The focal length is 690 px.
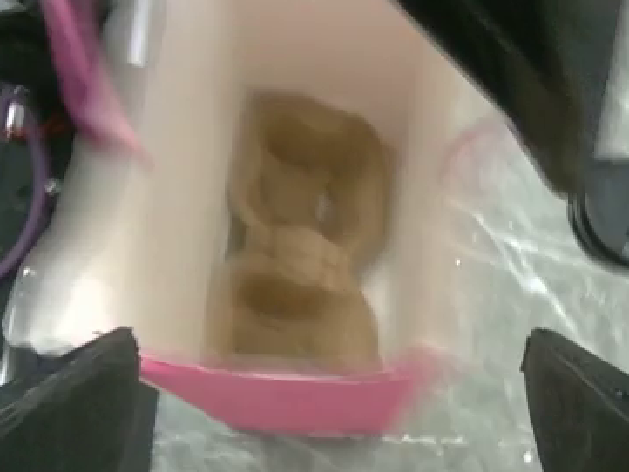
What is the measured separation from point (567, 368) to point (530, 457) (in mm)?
376

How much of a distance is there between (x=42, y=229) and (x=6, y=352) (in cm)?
8.8

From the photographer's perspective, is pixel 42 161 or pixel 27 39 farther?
pixel 42 161

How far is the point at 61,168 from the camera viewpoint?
1.647ft

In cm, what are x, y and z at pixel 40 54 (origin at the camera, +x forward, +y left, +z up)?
(41.0, 15.8, 10.5)

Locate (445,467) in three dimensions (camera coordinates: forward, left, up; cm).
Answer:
(45.6, -8.9, -15.8)

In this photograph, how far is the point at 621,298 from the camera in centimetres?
48.8

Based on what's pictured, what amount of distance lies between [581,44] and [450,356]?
0.366 metres

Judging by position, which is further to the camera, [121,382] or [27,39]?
[27,39]

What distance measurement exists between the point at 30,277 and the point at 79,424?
0.396 metres

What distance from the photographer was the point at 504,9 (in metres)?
0.150

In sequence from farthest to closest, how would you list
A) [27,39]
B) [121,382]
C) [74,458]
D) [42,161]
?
[42,161] > [27,39] > [121,382] > [74,458]

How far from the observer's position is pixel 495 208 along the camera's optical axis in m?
0.506

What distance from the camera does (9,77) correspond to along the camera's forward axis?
44.6 centimetres

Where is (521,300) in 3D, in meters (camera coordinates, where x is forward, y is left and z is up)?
(0.487, -0.151, -0.047)

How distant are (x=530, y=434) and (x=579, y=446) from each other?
0.379m

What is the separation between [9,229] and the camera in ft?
1.614

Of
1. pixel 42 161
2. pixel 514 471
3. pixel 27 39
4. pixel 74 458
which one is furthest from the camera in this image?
pixel 42 161

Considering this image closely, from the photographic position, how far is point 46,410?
107mm

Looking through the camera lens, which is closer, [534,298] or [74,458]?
[74,458]

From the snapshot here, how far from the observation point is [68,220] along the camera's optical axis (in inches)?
19.48

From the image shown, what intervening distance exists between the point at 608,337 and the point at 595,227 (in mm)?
80

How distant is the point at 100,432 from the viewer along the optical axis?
0.128m
